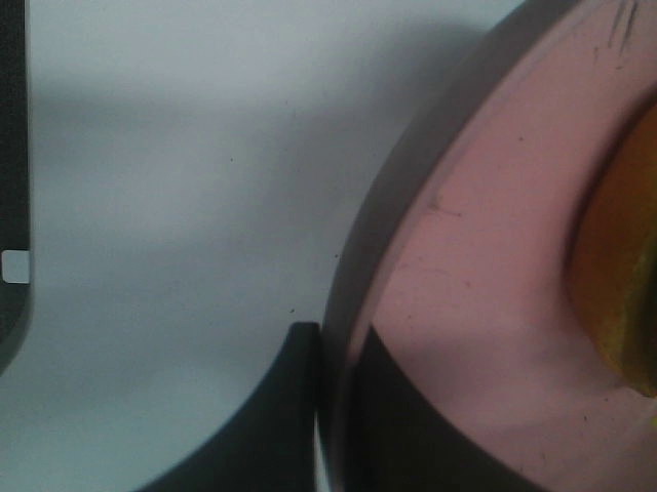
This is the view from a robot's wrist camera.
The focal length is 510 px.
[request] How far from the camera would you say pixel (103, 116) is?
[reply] 17.2 cm
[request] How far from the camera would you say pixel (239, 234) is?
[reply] 21.3 cm
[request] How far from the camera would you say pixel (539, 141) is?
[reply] 11.1 cm
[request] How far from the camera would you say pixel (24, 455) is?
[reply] 20.2 cm
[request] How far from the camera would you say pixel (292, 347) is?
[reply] 10.1 cm
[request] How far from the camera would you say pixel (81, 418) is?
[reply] 20.8 cm
